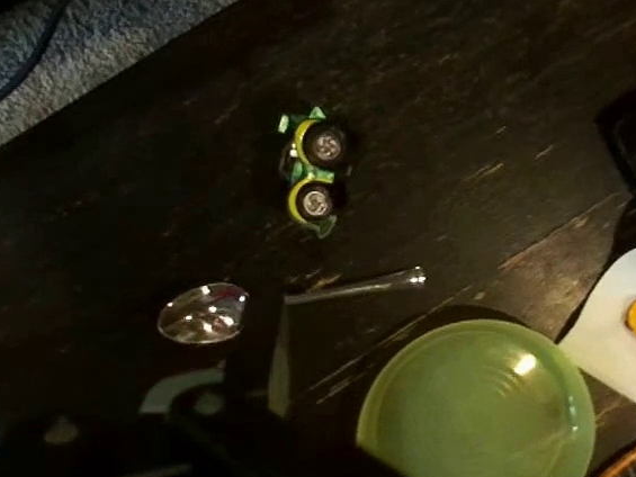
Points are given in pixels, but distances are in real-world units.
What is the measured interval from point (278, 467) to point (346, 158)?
0.512 meters

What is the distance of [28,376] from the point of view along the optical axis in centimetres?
61.0

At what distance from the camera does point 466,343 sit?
0.620m

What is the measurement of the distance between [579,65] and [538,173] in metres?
0.085

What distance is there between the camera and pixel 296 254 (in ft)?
1.999

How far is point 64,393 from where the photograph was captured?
614 mm

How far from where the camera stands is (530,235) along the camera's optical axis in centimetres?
62.1

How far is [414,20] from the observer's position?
58.5 centimetres

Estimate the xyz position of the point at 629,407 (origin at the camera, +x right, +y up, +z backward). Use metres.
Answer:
(0.247, -0.134, -0.646)

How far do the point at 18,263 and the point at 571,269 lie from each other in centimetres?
40.8

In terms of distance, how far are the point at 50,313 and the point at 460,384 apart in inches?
12.05

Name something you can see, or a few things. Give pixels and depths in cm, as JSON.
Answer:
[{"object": "shiny silver-coloured spoon", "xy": [204, 313], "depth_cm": 60.0}, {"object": "small green-and-black toy vehicle", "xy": [311, 173], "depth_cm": 55.3}]

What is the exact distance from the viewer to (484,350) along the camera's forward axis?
62.2 cm

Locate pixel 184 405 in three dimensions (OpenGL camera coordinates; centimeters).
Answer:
(-1.8, -2.3, -11.5)

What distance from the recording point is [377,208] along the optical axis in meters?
0.608
